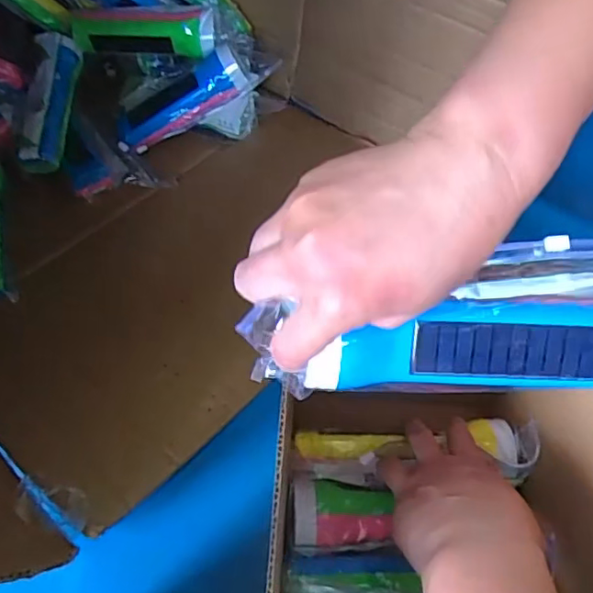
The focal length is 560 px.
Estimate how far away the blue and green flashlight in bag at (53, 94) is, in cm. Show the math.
Edge pixels: (61, 34), (38, 173)
True size ≈ 15.1 cm
Size in the image = √((61 - 38)² + (173 - 34)²) = 141 px
Distance = focal length · true size / size in the image = 560 · 15.1 / 141 = 60.0 cm
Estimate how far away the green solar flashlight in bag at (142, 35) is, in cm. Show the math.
Edge pixels: (72, 32), (214, 32)
True size ≈ 16.1 cm
Size in the image = 214 - 72 = 142 px
Distance = focal length · true size / size in the image = 560 · 16.1 / 142 = 63.5 cm
